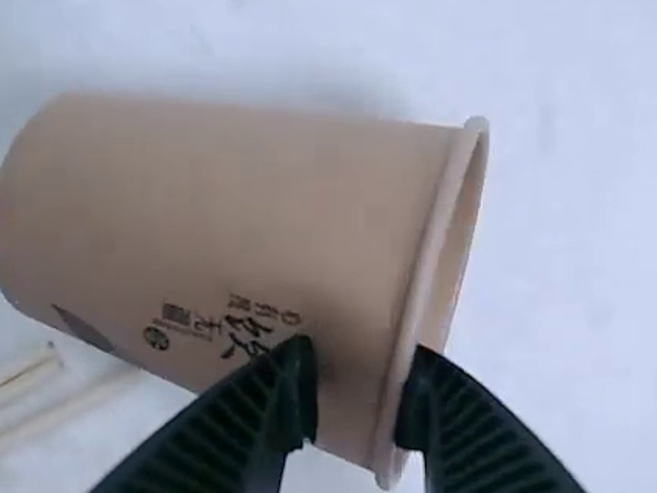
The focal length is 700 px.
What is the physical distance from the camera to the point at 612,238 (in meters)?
0.17

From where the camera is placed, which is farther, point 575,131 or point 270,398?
point 575,131

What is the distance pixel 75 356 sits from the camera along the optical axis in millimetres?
194

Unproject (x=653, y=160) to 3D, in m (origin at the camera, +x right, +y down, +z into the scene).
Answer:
(0.077, -0.020, 0.163)

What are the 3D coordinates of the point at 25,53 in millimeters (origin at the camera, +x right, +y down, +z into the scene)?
(-69, -44, 170)

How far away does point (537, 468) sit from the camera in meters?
0.10

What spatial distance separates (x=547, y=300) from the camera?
177mm

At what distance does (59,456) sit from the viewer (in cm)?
20.4

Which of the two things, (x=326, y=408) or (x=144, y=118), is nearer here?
(x=326, y=408)

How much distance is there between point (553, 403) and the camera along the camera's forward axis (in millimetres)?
190

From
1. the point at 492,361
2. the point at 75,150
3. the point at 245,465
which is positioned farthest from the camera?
the point at 492,361

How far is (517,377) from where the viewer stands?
18.8cm

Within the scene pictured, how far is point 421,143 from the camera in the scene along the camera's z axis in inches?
5.11

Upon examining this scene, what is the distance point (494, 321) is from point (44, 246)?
10.9cm

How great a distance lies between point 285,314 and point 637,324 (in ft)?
0.34

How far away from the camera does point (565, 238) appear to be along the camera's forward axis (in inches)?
6.74

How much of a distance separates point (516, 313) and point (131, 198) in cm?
9.8

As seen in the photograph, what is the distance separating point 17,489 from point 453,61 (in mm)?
170

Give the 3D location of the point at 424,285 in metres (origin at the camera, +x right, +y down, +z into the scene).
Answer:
(0.016, 0.007, 0.117)

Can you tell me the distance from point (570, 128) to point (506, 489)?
0.10 meters

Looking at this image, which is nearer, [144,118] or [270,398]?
[270,398]

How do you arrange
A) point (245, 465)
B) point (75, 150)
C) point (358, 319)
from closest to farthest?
point (245, 465), point (358, 319), point (75, 150)

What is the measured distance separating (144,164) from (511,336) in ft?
0.33
